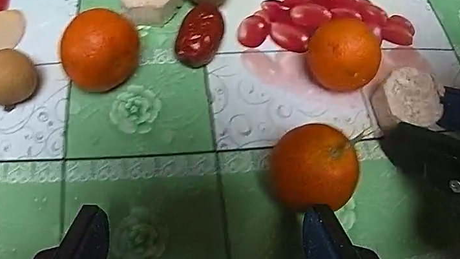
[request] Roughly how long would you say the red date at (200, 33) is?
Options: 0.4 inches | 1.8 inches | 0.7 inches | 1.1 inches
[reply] 1.1 inches
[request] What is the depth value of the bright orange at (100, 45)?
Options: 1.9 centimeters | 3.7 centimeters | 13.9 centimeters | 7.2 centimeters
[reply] 13.9 centimeters
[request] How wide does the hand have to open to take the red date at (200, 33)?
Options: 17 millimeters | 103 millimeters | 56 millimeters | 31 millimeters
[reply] 17 millimeters
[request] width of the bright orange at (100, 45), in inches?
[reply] 1.2 inches.
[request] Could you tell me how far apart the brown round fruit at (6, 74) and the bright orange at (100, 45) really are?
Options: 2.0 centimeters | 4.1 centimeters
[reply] 4.1 centimeters
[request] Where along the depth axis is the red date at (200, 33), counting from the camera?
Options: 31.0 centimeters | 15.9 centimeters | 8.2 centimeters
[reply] 15.9 centimeters
